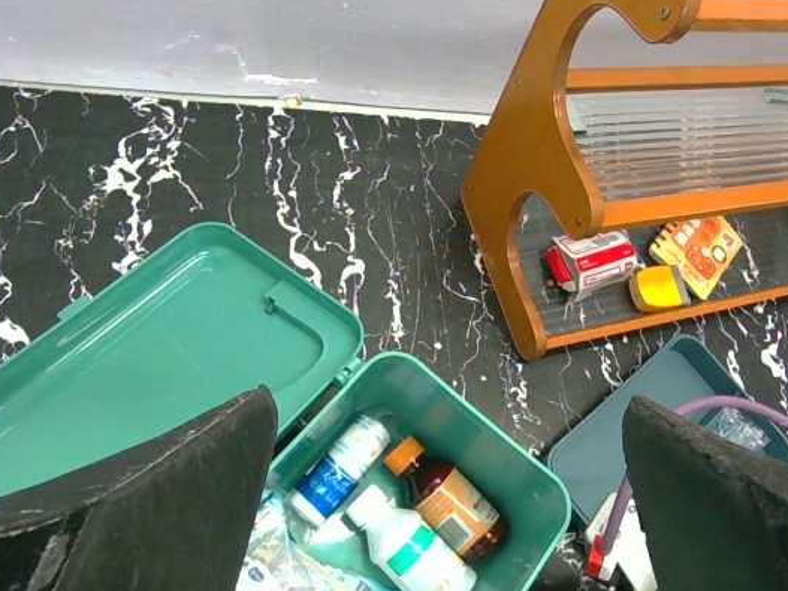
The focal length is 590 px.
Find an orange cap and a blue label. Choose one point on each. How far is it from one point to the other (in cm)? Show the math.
Orange cap: pixel (408, 449), depth ~ 42.9 cm
Blue label: pixel (325, 487), depth ~ 41.0 cm
Gap in the image plane ~ 6.2 cm
Depth gap = 42.9 - 41.0 = 1.9 cm
Distance = sqrt(gap in the image plane**2 + depth gap**2) = sqrt(6.2**2 + 1.9**2) = 6.5 cm
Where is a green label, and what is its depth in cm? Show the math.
Pixel: (408, 554)
Edge pixels: (393, 570), (431, 531)
Apparent size = sqrt((431 - 393)**2 + (570 - 531)**2) = 54 px
Physical size ~ 3.5 cm
Depth = focal length * physical size / apparent size = 590 * 3.5 / 54 = 38.2 cm
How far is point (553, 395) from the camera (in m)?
0.523
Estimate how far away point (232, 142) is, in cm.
53.8
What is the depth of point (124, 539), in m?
0.083
